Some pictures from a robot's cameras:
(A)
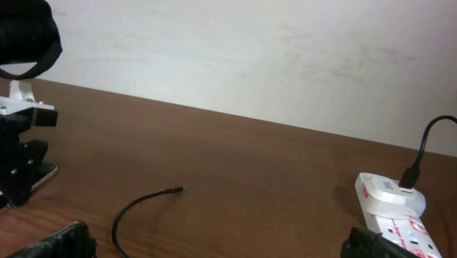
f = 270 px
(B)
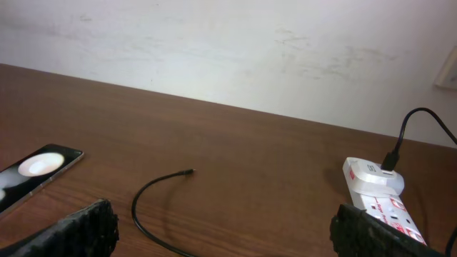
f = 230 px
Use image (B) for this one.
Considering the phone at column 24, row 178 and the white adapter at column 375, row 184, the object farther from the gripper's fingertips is the phone.
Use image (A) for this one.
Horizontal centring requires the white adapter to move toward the left.
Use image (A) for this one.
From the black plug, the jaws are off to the left as seen in the photo.
